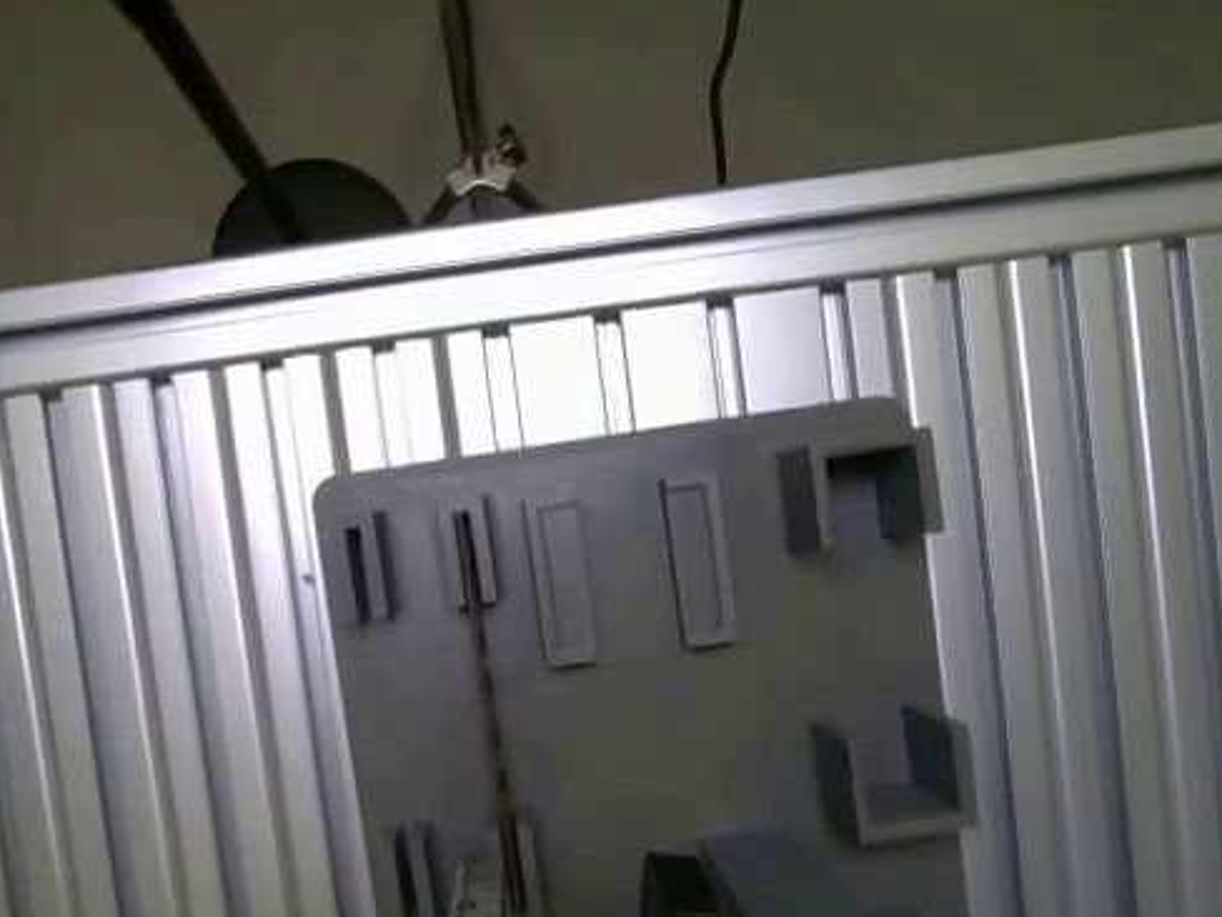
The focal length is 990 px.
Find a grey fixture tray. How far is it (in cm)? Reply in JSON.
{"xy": [704, 592], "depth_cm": 33.5}
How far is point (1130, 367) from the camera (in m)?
0.344
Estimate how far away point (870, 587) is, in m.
0.341
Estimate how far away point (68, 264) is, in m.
1.118
